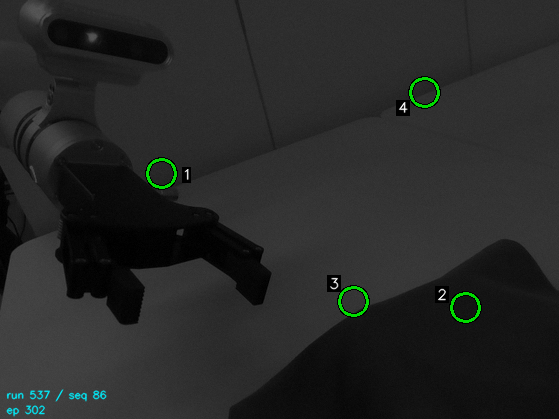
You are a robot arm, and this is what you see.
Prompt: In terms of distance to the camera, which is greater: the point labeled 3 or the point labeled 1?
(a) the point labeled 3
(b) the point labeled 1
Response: b

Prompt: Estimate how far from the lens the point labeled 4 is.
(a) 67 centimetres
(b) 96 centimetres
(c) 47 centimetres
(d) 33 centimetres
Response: b

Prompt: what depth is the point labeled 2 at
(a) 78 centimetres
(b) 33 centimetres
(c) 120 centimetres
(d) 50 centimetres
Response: b

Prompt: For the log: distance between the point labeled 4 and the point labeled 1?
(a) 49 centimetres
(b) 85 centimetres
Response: a

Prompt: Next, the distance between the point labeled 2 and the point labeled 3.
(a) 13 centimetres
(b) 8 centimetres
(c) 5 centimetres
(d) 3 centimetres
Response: a

